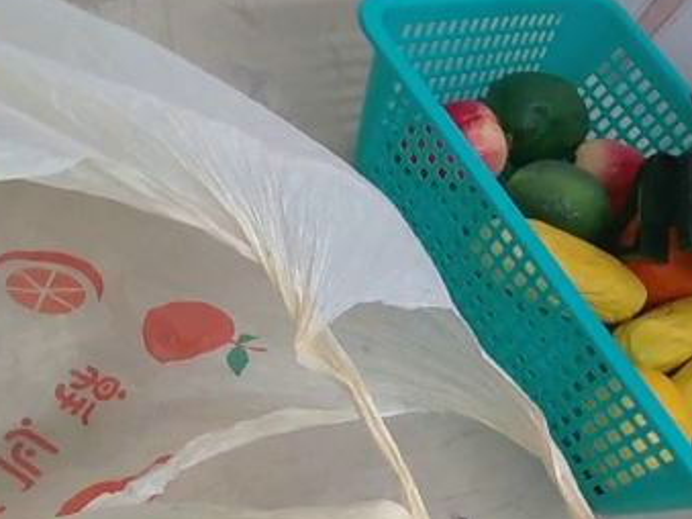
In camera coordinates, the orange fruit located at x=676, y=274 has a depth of 51 cm.
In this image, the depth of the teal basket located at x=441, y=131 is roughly 41 cm.
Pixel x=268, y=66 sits 55 cm from the camera.
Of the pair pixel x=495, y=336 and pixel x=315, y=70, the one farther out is pixel x=315, y=70.
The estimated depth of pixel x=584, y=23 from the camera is 59 cm.
